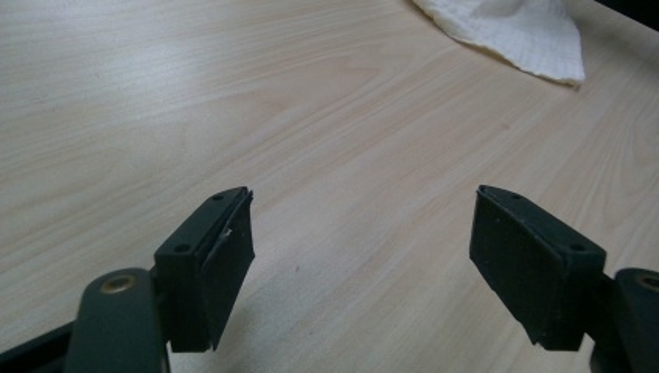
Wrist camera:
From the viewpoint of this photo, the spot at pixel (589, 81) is 12 in away.
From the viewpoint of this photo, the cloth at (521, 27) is 13 in away.
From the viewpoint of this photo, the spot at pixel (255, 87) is 8 in away.
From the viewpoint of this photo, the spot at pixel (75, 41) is 7 in away.
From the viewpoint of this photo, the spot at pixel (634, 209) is 8 in away.
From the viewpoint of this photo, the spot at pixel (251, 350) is 4 in away.
